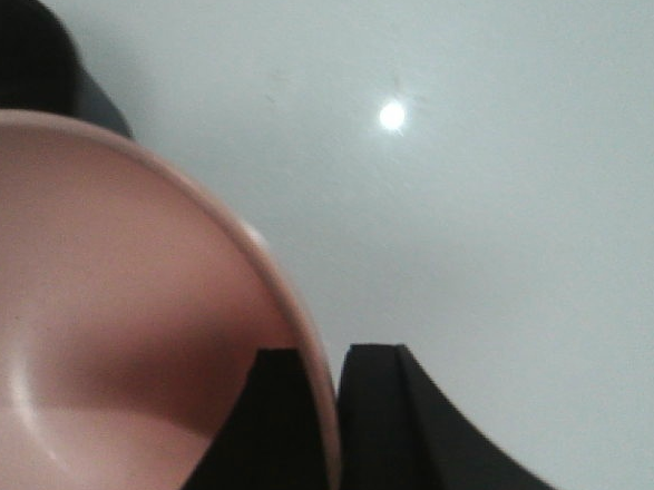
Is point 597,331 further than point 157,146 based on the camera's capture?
No

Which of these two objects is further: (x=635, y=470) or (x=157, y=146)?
(x=157, y=146)

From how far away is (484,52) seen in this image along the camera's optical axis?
0.330 metres

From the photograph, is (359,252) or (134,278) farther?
(359,252)

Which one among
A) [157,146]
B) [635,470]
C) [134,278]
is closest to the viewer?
[134,278]

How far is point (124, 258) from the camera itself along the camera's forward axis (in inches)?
5.60

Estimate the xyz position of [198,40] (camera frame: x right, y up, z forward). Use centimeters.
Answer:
(-8.1, 13.0, 34.8)

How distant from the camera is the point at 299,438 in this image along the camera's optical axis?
0.276 feet

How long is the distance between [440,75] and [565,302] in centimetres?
14.8

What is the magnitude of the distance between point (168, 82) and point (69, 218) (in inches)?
8.99

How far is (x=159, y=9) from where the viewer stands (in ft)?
1.172

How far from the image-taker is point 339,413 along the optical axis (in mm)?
92

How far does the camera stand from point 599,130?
310 mm

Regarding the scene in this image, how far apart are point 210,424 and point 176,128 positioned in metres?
0.225

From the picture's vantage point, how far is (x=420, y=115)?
322 millimetres

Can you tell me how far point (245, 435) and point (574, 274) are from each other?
24.8 cm

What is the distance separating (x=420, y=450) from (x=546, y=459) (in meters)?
0.216

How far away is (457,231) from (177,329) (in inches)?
7.51

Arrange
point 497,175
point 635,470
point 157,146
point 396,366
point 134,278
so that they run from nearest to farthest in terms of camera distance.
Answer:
point 396,366 < point 134,278 < point 635,470 < point 497,175 < point 157,146

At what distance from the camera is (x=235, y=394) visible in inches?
5.71

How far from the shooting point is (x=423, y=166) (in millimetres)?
312

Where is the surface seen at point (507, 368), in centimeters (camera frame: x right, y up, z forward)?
(9.0, -6.1, 27.6)

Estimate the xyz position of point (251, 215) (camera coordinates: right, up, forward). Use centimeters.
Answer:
(-4.3, 1.7, 31.1)
